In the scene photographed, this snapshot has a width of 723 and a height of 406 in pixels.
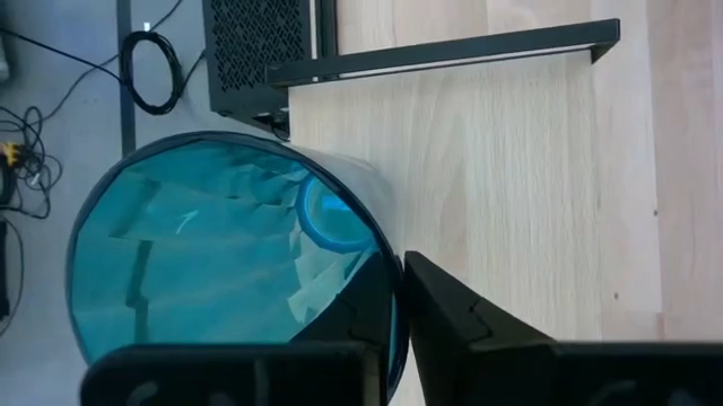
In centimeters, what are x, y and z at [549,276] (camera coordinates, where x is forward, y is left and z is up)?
(22.0, -11.2, -4.3)

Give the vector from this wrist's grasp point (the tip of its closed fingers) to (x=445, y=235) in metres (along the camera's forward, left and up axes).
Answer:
(0.125, -0.042, 0.000)

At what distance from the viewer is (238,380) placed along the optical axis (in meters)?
0.036

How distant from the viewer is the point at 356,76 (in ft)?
0.794

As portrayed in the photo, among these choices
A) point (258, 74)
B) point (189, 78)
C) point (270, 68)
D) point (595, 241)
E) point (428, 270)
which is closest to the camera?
point (428, 270)

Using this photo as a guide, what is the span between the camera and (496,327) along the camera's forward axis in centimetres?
6.2

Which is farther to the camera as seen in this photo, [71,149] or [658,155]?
[71,149]

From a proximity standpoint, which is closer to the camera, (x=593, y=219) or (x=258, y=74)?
(x=593, y=219)

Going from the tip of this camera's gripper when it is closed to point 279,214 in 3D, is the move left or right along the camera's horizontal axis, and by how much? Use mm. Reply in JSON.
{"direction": "left", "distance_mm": 48}

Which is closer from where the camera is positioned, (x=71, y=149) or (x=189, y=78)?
(x=189, y=78)

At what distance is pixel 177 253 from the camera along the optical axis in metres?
0.136

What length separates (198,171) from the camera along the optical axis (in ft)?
0.419

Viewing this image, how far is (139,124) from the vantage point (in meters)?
1.485

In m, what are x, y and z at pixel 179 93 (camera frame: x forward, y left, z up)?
(1.428, 0.727, 0.445)

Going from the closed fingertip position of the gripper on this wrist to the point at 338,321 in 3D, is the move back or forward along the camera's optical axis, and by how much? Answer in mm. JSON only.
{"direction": "back", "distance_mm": 45}

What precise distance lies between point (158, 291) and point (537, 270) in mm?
201

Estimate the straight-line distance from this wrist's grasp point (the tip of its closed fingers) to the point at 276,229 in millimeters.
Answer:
75

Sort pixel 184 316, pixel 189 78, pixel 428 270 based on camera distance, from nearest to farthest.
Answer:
pixel 428 270 → pixel 184 316 → pixel 189 78

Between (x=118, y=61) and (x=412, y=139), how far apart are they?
5.711 ft

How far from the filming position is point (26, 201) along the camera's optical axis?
164.3 cm

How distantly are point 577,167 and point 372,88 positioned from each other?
13.7cm

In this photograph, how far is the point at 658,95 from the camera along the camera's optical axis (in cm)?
33.2

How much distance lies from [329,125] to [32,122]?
2.023 metres

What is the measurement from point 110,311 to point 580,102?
252 millimetres

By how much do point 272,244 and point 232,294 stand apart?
0.028m

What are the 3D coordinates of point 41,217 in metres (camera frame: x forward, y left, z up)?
(1.622, 1.448, -0.050)

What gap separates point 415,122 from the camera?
239 mm
